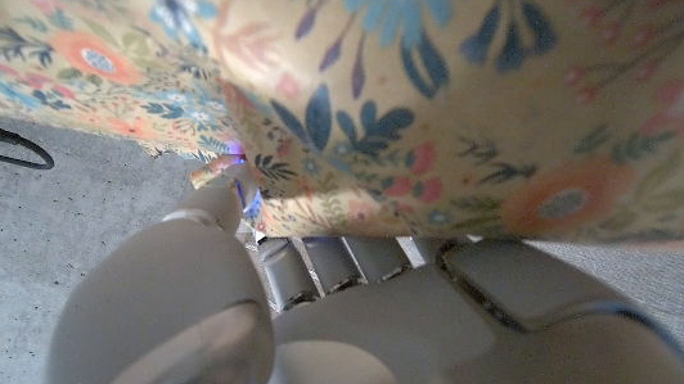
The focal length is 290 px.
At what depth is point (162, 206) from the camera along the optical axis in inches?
33.45

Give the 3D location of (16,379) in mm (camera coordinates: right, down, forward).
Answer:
(-867, 458, 639)

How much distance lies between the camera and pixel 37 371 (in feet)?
2.200

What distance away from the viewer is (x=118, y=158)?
75.2cm

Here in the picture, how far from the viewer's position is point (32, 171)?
2.056ft

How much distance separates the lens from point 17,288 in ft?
2.051

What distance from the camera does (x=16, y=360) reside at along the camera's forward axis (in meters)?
0.636

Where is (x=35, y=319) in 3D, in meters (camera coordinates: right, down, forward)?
(-0.817, 0.311, 0.656)

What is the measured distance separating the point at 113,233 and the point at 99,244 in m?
0.045

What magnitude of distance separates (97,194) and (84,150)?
111 mm

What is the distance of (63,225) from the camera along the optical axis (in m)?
0.679

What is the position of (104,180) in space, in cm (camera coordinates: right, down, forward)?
(-66.4, -3.0, 73.4)

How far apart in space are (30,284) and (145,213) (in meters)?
0.310

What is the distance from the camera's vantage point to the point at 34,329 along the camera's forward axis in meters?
0.656

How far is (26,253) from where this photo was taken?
2.069 feet
